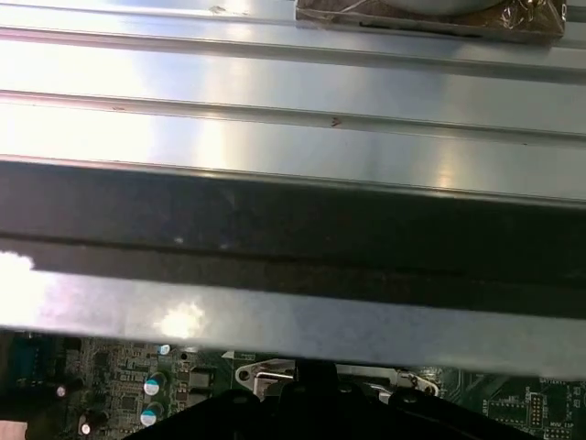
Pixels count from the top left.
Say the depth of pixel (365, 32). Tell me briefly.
About 222 millimetres from the camera.
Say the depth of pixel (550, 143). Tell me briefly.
About 218 millimetres from the camera.
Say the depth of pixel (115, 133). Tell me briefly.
About 218 millimetres from the camera.
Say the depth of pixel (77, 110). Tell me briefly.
About 219 millimetres from the camera.
